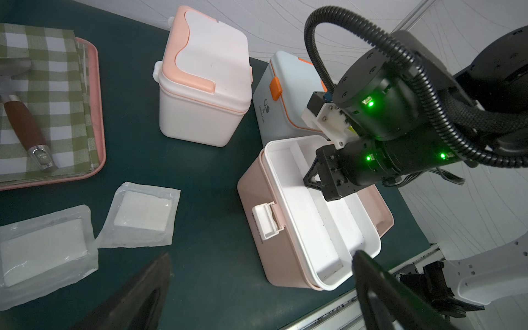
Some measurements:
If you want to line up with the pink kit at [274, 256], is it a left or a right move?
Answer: right
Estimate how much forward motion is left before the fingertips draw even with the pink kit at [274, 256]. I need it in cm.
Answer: ~14.7 cm
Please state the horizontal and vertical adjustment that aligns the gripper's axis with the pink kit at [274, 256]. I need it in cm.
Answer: right 2.2 cm, then down 18.7 cm
